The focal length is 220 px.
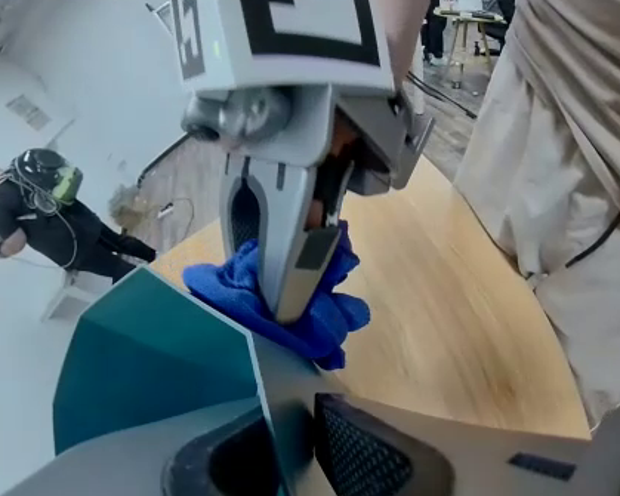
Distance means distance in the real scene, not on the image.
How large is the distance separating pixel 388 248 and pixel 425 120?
275mm

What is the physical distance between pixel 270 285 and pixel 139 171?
439.9 cm

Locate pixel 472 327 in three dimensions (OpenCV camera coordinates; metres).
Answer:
(0.248, 0.113, 0.282)

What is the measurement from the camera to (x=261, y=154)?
0.10 m

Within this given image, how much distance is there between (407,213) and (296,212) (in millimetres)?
375

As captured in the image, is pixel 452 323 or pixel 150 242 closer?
pixel 452 323

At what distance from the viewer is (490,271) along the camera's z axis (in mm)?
314

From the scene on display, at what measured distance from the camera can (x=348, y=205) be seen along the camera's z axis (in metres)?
0.47

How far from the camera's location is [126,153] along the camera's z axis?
2910 millimetres

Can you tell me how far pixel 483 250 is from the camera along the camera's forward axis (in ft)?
1.10

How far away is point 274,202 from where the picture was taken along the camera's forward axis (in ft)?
0.35

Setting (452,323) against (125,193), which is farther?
(125,193)

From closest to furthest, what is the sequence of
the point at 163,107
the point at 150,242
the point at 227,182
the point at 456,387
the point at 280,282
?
the point at 280,282
the point at 227,182
the point at 456,387
the point at 150,242
the point at 163,107

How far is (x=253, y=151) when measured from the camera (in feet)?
0.35

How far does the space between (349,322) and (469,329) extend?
0.823ft

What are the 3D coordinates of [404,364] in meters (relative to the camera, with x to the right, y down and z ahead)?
(0.142, 0.169, 0.288)

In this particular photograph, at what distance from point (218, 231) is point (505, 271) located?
623mm

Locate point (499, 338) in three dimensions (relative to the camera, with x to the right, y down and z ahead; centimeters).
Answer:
(28.7, 12.4, 26.1)

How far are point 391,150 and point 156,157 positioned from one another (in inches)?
168.04

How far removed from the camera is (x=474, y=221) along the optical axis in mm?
366

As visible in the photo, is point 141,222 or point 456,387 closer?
point 456,387

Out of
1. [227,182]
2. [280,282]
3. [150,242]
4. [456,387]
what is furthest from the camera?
[150,242]

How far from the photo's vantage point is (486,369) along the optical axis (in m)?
0.25
